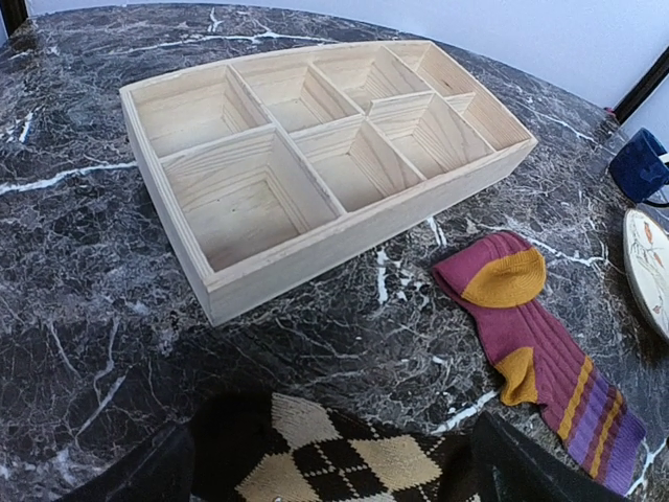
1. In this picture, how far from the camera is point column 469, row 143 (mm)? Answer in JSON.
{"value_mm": 265}
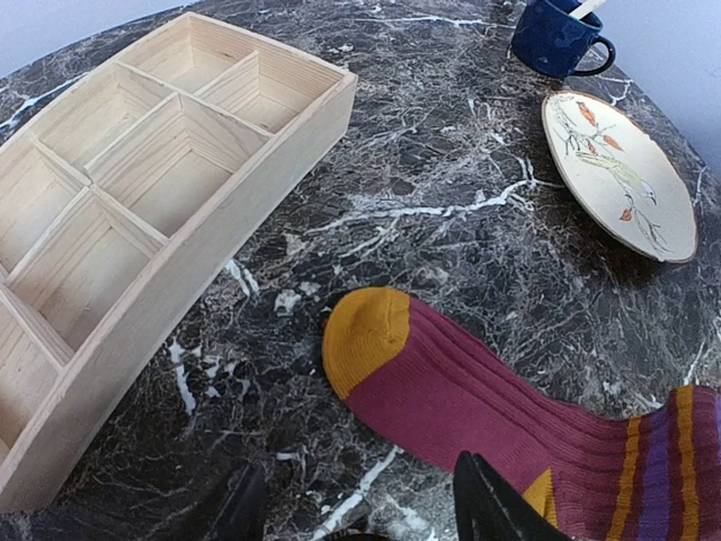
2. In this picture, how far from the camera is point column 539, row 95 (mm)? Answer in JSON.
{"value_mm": 346}
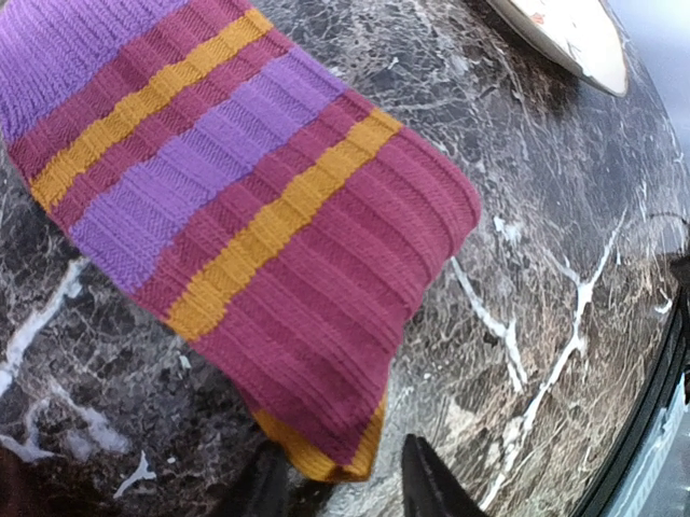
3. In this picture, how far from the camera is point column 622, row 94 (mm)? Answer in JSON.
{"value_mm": 180}
